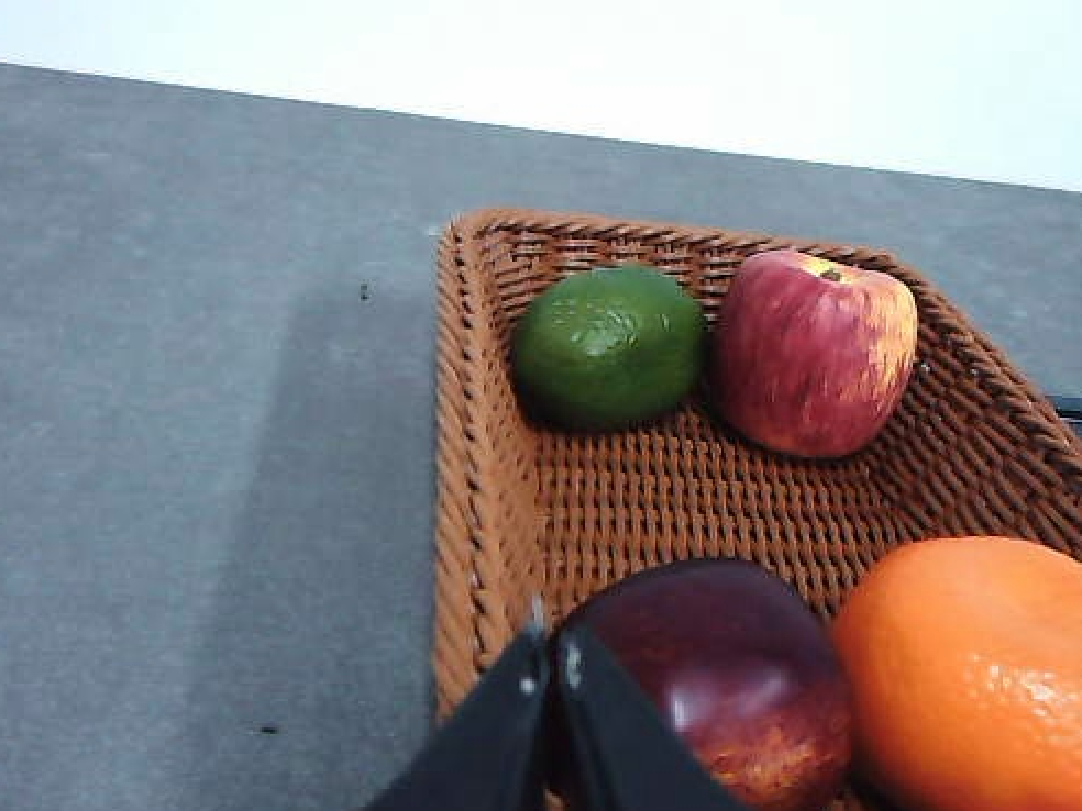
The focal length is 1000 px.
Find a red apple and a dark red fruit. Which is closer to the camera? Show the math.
Red apple: pixel (812, 354), depth ≈ 33.5 cm
Dark red fruit: pixel (720, 680), depth ≈ 19.6 cm
Comparison: 19.6 < 33.5
Closer to the camera: dark red fruit
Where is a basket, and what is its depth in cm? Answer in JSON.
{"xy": [473, 442], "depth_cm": 25.6}
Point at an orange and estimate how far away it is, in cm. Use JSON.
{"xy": [1010, 684], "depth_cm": 20.9}
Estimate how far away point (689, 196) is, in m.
0.65
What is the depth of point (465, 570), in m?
0.22
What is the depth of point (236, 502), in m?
0.32
